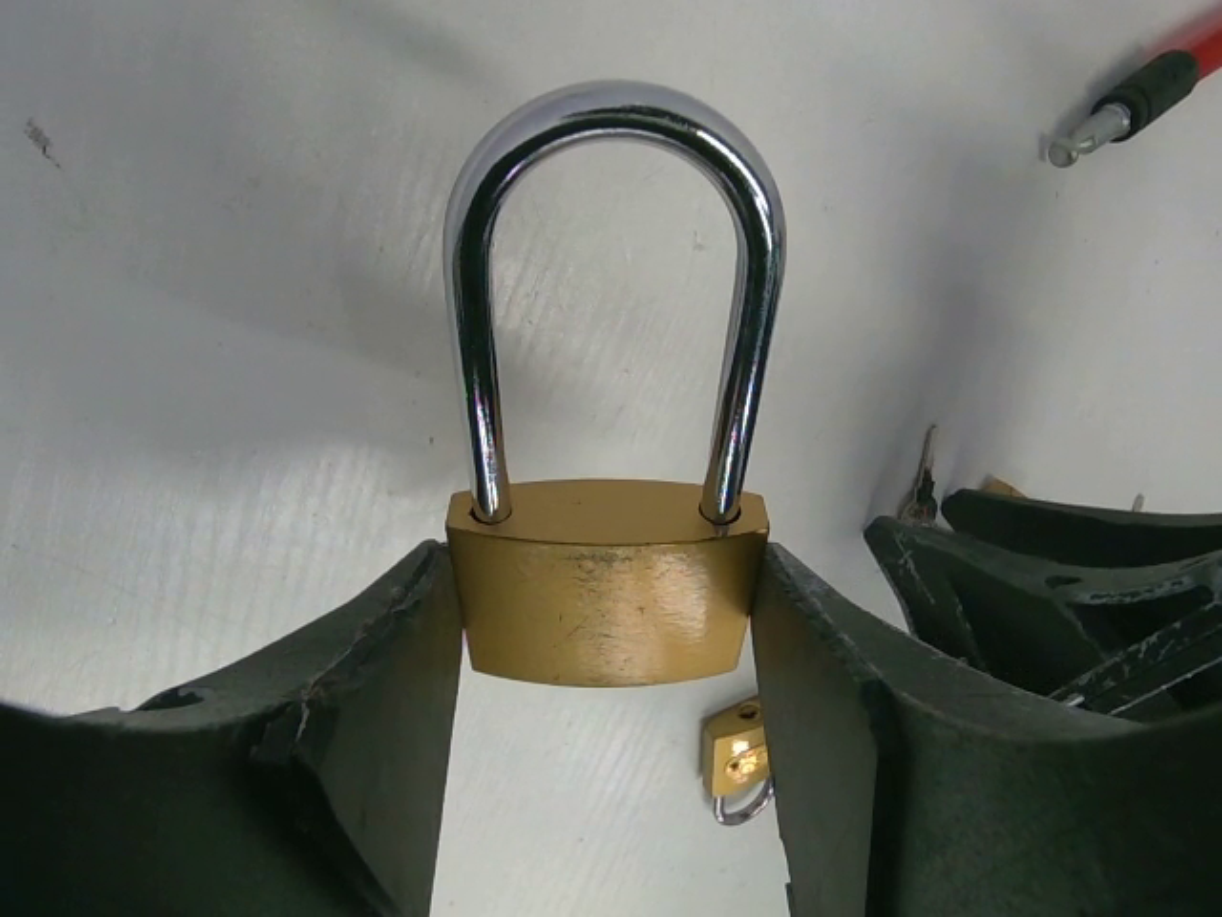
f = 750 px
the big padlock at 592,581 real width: 4.6 cm.
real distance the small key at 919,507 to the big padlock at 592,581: 19.0 cm.
